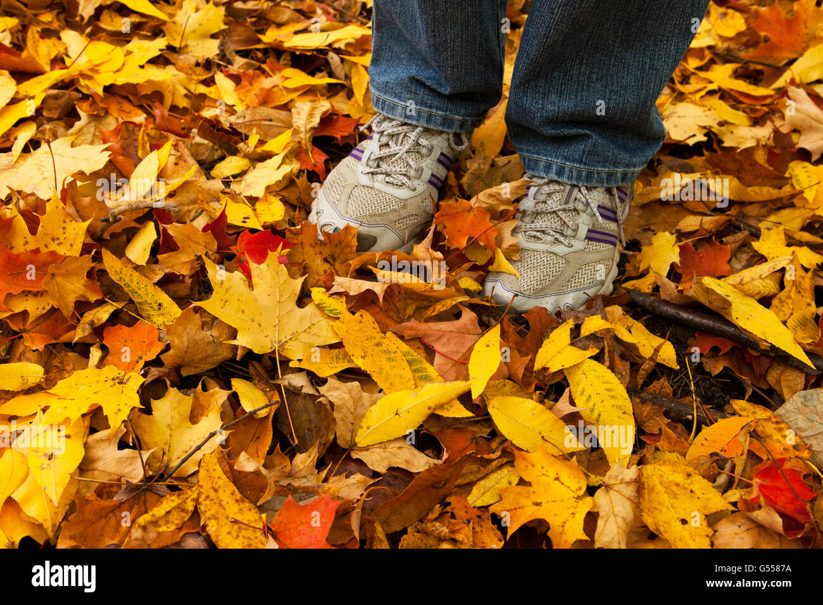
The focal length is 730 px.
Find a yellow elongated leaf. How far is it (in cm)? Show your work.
Position in the image: (406, 411)
Edges: (354, 438), (466, 380)
Span in pixels = sqrt((466 - 354)^2 + (438 - 380)^2) = 126 px
True span ≈ 10.9 cm
Depth = focal length * true span / span in pixels = 730 * 10.9 / 126 = 63.2 cm
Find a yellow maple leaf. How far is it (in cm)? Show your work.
Position in the image: (266, 311)
Edges: (206, 268), (329, 343)
Span in pixels = sqrt((329 - 206)^2 + (343 - 268)^2) = 144 px
True span ≈ 13.3 cm
Depth = focal length * true span / span in pixels = 730 * 13.3 / 144 = 67.4 cm
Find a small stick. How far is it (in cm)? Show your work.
Position in the image: (214, 434)
Edges: (165, 473), (279, 399)
Span in pixels = sqrt((279 - 165)^2 + (473 - 399)^2) = 136 px
True span ≈ 11.2 cm
Depth = focal length * true span / span in pixels = 730 * 11.2 / 136 = 60.1 cm
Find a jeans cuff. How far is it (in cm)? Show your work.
Position in the image: (578, 173)
Edges: (523, 166), (634, 181)
Span in pixels = sqrt((634 - 523)^2 + (181 - 166)^2) = 112 px
True span ≈ 11.8 cm
Depth = focal length * true span / span in pixels = 730 * 11.8 / 112 = 76.9 cm
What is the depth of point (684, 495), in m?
0.60
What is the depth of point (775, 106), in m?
1.01
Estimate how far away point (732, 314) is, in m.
0.72
